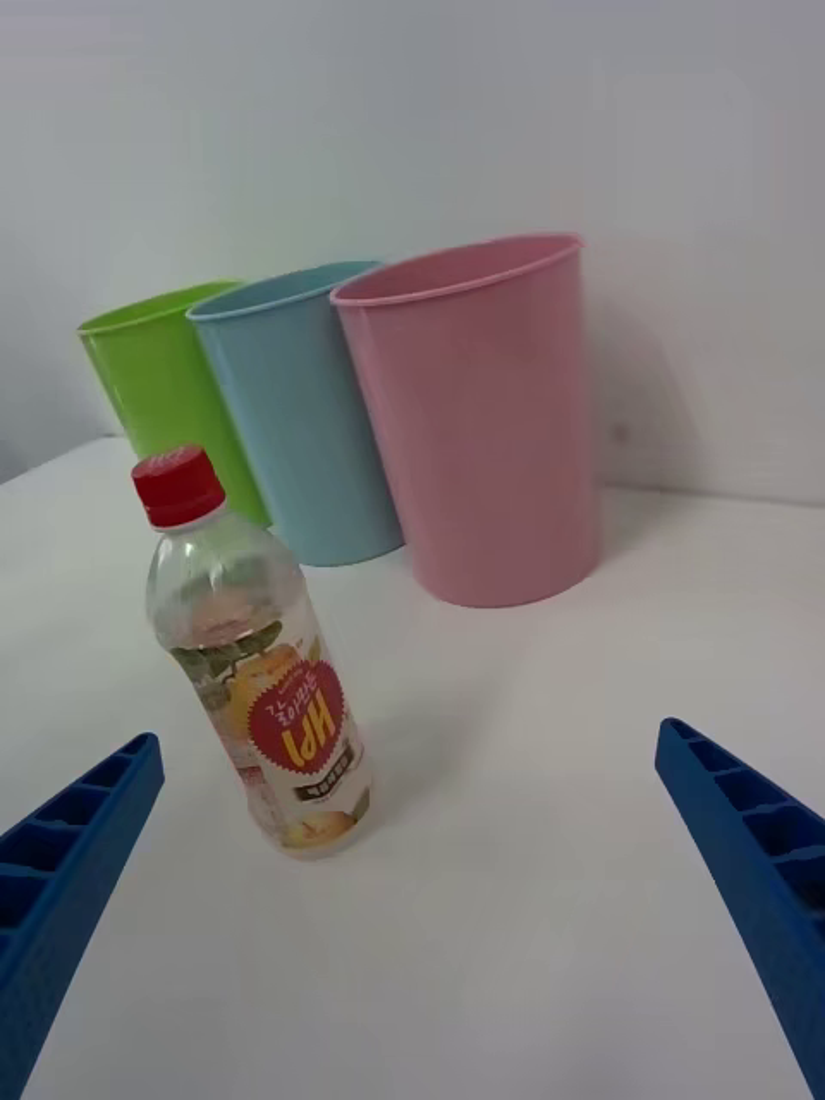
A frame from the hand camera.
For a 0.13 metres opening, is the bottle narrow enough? Yes.
